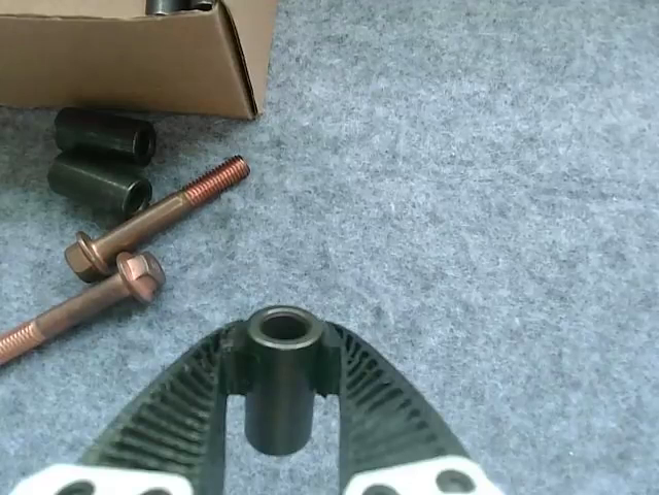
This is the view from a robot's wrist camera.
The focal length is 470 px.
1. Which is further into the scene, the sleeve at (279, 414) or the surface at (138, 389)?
Probably the surface at (138, 389).
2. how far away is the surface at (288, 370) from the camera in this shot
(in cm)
10.7cm, roughly.
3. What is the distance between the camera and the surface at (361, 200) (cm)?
18.5cm.
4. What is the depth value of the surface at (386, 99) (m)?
I'd estimate 0.198m.
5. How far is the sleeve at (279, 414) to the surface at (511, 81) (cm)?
Just about 16.6cm.
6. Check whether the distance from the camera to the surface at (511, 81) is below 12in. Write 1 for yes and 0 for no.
1
